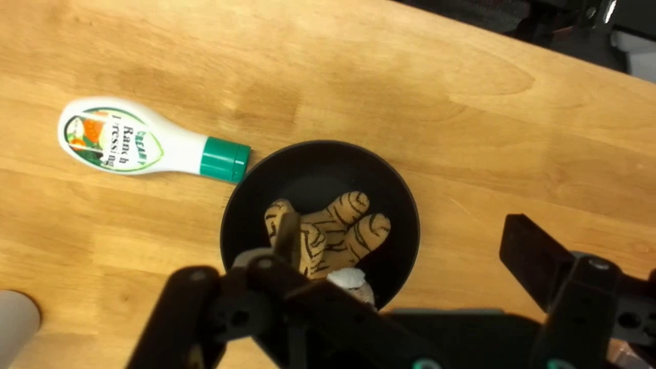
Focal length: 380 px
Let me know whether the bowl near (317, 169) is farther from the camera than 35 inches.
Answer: Nope.
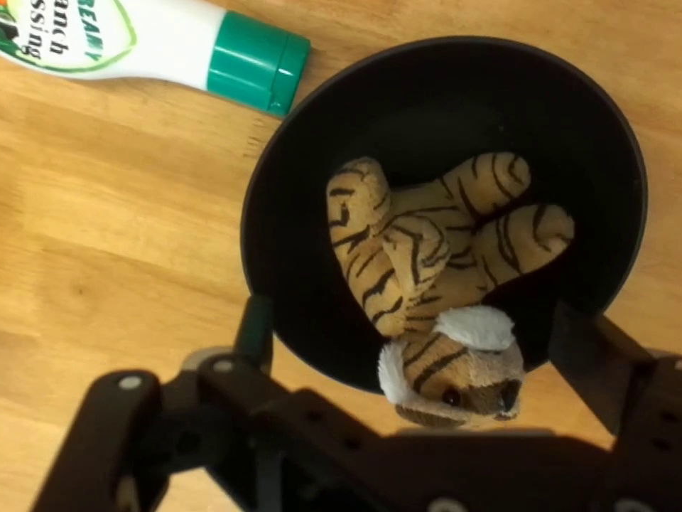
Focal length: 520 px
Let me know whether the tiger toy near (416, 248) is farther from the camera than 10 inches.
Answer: Nope.
